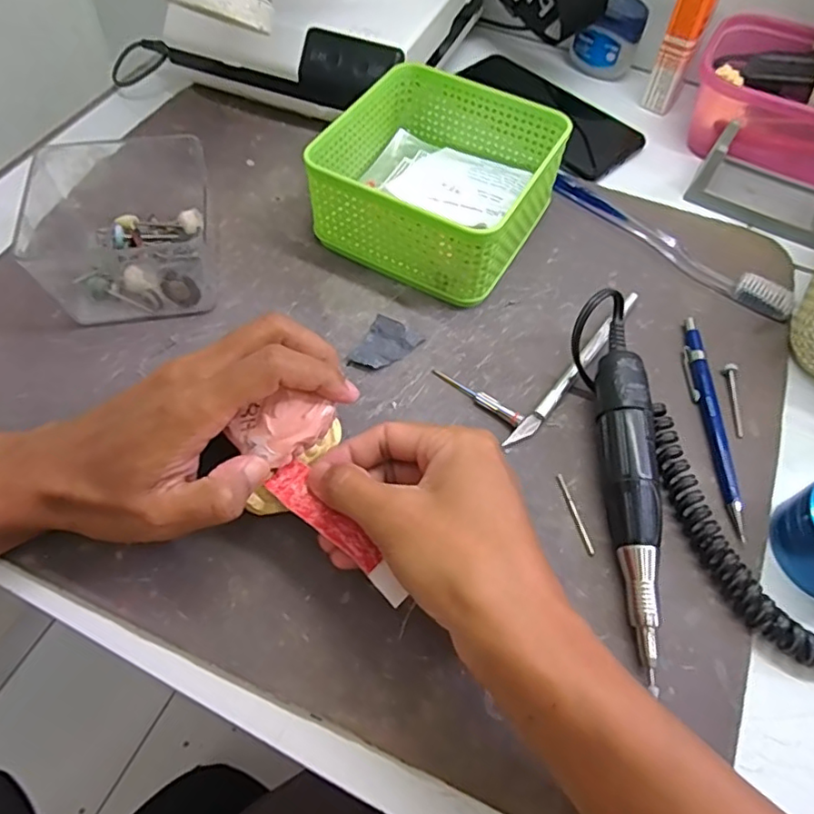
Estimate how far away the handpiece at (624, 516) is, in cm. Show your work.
Opposite edges: (580, 310), (658, 691)
Actual size across the view ≈ 19.5 cm
Apparent size = √((658 - 580)² + (691 - 310)²) = 389 px
Focal length ≈ 590 px
Distance from the camera = focal length · actual size / apparent size = 590 · 19.5 / 389 = 29.6 cm
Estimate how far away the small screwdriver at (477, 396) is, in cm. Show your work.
Opposite edges: (434, 369), (520, 423)
Actual size across the view ≈ 5.8 cm
Apparent size = √((520 - 434)² + (423 - 369)²) = 102 px
Distance from the camera = focal length · actual size / apparent size = 590 · 5.8 / 102 = 33.5 cm
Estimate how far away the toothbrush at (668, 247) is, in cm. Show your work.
Opposite edges: (554, 185), (792, 312)
Actual size across the view ≈ 18.3 cm
Apparent size = √((792 - 554)² + (312 - 185)²) = 270 px
Distance from the camera = focal length · actual size / apparent size = 590 · 18.3 / 270 = 40.0 cm
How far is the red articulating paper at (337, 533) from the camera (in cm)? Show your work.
Opposite edges: (276, 470), (407, 594)
Actual size across the view ≈ 8.0 cm
Apparent size = √((407 - 276)² + (594 - 470)²) = 180 px
Distance from the camera = focal length · actual size / apparent size = 590 · 8.0 / 180 = 26.2 cm
